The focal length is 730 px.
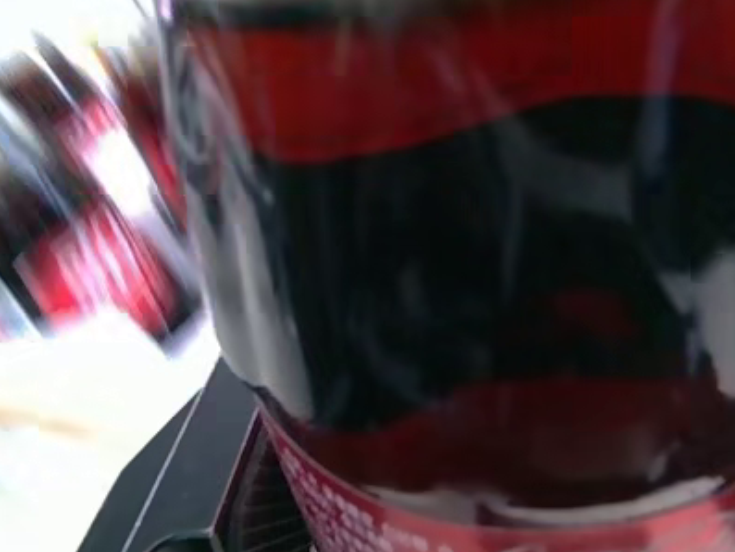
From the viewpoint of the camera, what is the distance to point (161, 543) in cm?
6.0

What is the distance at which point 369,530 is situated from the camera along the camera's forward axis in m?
0.058

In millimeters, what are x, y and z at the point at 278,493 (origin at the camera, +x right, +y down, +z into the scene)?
(-8, 20, 67)

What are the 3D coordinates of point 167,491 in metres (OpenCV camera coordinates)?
(-0.017, 0.018, 0.064)

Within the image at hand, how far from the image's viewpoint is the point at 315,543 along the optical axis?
6.8 cm

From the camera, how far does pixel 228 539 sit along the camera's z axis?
6.2 centimetres

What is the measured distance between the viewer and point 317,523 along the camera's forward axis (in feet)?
0.209

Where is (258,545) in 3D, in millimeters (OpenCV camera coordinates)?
(-9, 23, 65)

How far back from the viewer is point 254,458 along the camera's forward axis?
0.066 metres

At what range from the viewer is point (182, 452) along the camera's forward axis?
0.067 m

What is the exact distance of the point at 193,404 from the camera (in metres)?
0.072

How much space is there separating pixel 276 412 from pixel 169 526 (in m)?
0.013

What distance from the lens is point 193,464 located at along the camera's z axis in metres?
0.066
